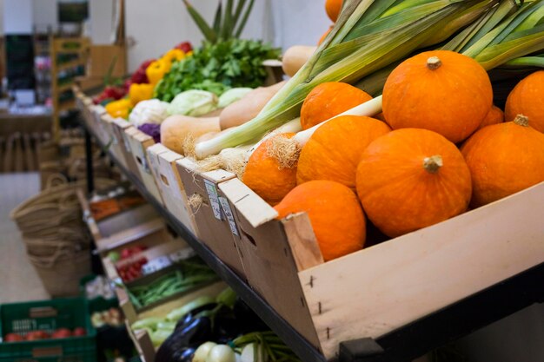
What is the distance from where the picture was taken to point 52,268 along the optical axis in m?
4.45

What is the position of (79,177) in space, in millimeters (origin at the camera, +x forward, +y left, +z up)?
(5660, 1806, 33)

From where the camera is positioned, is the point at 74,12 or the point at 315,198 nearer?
the point at 315,198

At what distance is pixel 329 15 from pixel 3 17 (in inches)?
673

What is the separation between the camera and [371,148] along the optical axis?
903 millimetres

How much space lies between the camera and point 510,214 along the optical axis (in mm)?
875

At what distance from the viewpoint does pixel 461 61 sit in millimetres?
980

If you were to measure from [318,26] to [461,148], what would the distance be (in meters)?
1.73

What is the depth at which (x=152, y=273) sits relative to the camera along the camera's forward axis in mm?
2734

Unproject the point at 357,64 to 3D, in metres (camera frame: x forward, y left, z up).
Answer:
(1.21, -0.17, 0.23)

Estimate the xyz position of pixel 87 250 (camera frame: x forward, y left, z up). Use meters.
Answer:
(4.58, 1.40, -0.53)

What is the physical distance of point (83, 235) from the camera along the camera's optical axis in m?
4.57

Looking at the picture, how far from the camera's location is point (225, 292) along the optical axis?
90.6 inches

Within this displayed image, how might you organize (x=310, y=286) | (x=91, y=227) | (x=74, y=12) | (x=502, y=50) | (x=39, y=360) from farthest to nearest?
(x=74, y=12)
(x=91, y=227)
(x=39, y=360)
(x=502, y=50)
(x=310, y=286)

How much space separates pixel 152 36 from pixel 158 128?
3.92 meters

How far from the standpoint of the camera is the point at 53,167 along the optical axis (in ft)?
20.9

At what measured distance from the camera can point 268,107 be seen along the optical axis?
1.37 m

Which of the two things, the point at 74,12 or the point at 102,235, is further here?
the point at 74,12

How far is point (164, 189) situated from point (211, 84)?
92cm

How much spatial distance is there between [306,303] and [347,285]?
0.06m

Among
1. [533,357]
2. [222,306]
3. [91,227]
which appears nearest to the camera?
[533,357]

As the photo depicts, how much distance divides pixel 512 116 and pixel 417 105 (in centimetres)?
21

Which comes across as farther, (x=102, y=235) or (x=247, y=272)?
(x=102, y=235)
